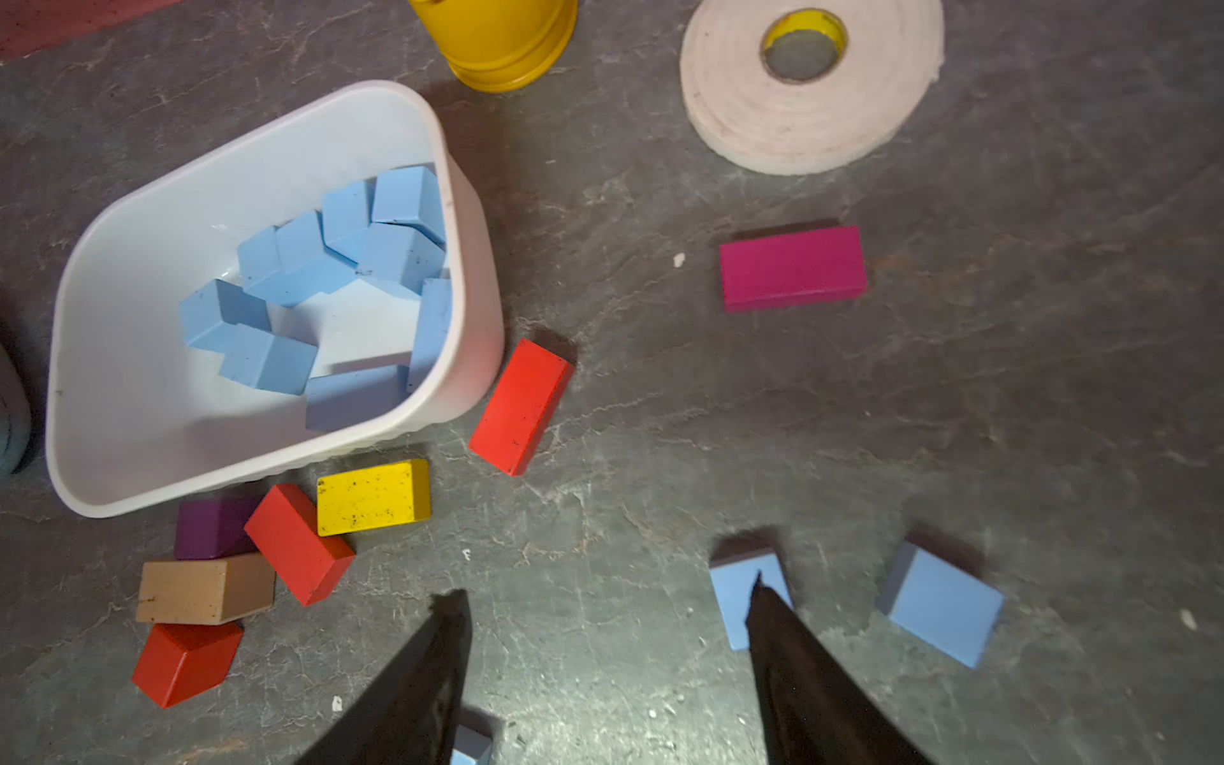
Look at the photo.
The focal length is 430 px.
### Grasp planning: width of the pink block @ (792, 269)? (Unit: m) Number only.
0.031

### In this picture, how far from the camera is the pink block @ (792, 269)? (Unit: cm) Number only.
19.6

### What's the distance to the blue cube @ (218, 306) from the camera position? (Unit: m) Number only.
0.252

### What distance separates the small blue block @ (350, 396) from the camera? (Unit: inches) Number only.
9.3

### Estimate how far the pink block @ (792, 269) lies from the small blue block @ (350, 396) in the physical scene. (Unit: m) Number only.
0.237

